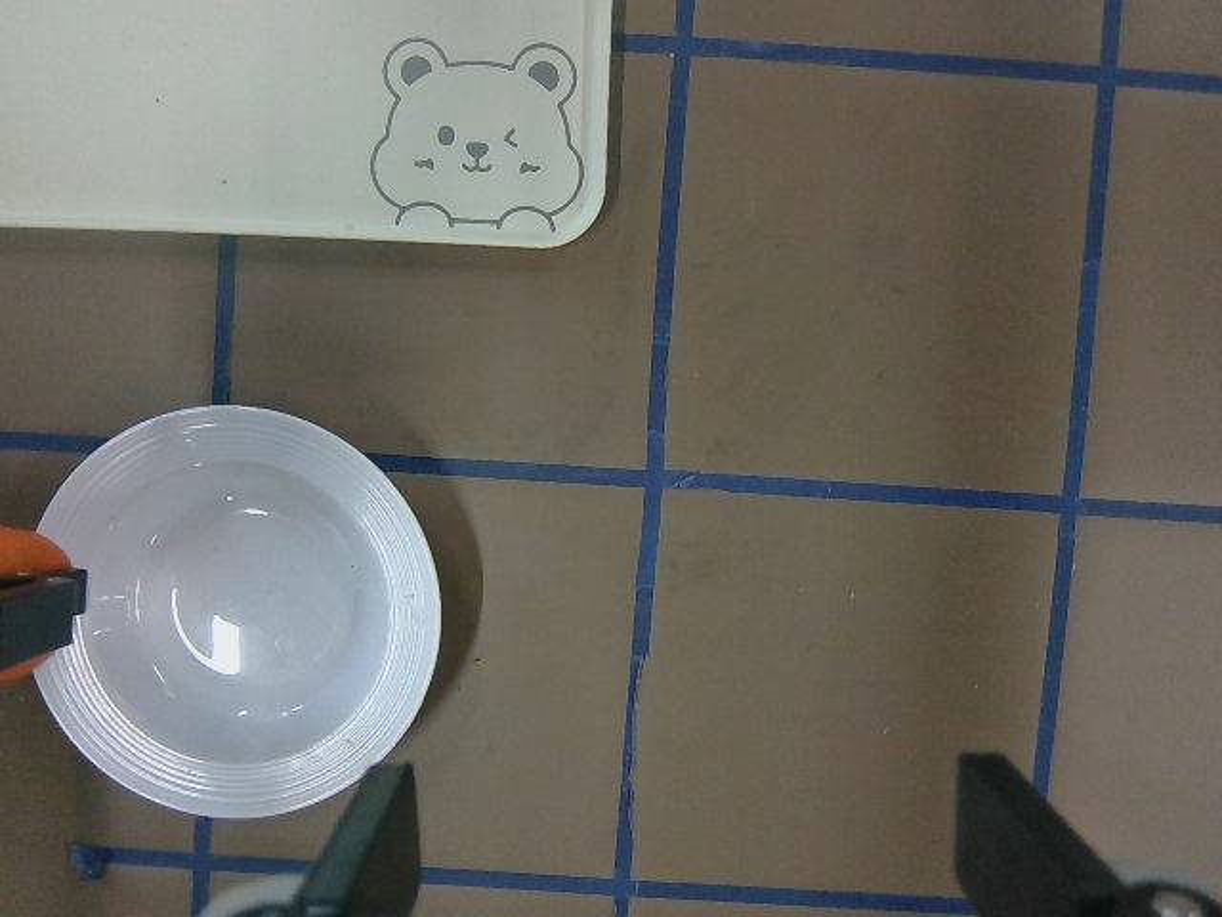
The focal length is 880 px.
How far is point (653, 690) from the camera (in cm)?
50.9
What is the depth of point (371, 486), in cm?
47.1
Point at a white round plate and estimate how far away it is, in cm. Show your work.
Location: (249, 660)
Endpoints: (234, 817), (244, 408)
Size in pixels = sqrt((244 - 234)**2 + (817 - 408)**2) = 409 px
Physical size ~ 22.3 cm
Distance from the camera = focal length * physical size / size in pixels = 880 * 22.3 / 409 = 48.0 cm
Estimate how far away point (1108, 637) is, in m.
0.51
